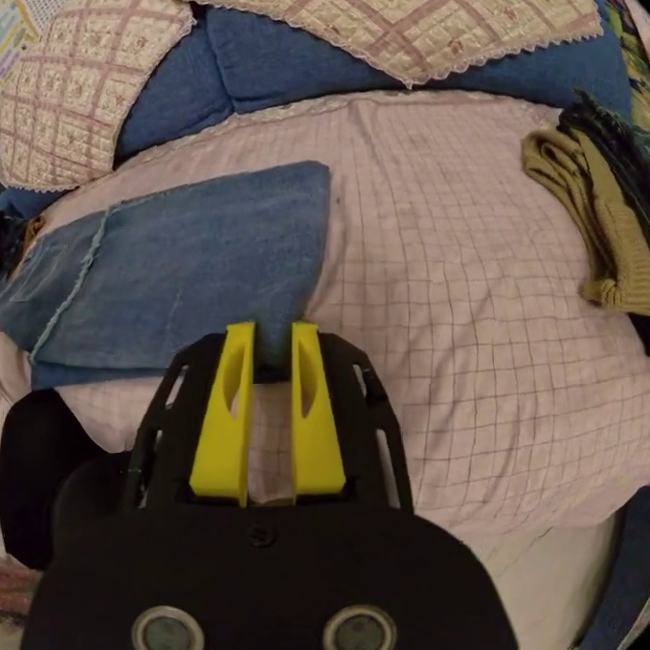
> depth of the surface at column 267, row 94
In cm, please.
around 59.9 centimetres
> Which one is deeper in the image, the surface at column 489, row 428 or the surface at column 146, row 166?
the surface at column 146, row 166
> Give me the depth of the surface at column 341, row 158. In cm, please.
around 44.0 centimetres
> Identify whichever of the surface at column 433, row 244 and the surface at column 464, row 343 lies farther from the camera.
the surface at column 433, row 244
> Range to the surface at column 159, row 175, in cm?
around 55.0 centimetres
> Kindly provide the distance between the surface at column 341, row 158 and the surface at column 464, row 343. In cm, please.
around 37.8 centimetres
